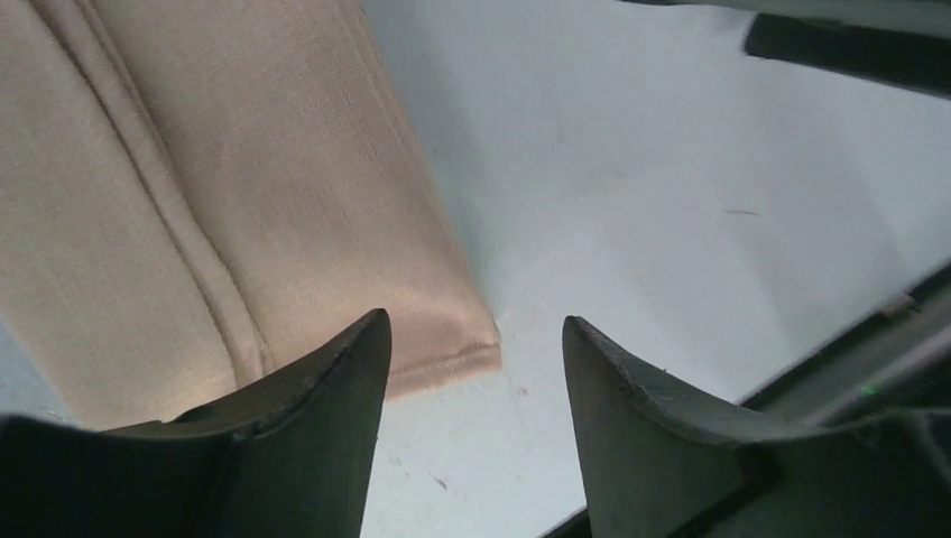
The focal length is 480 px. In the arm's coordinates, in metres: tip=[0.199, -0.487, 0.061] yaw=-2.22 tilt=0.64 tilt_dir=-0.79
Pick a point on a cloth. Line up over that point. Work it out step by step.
Cloth: at (222, 218)
Going straight down, the gripper lands at: (461, 285)
Gap right in the image ≈ -0.090 m
Gap up in the image ≈ 0.029 m
Image right, in the arm's axes = (cos(yaw), sin(yaw)) = (cos(-2.22), sin(-2.22)) = (-0.605, -0.797)
Image up, in the arm's axes = (-sin(yaw), cos(yaw)) = (0.797, -0.605)
Move = gap right × image right + gap up × image up = -0.090 × (-0.605, -0.797) + 0.029 × (0.797, -0.605) = (0.078, 0.054) m
New position = tip + move = (0.199, -0.487) + (0.078, 0.054) = (0.277, -0.433) m
Distance to move = √(0.078² + 0.054²) = 0.095 m
Lined up to begin with (within 0.02 m)? 0.095 ≥ 0.02, so no
